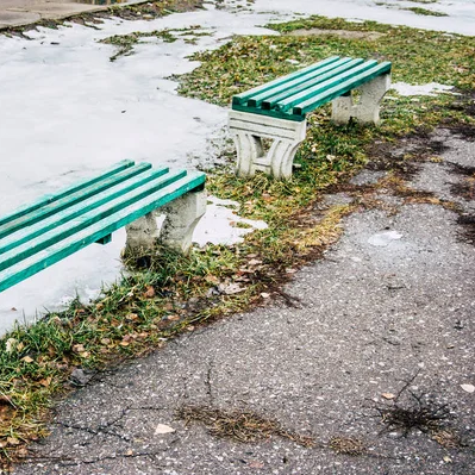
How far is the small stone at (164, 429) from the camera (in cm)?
313.5
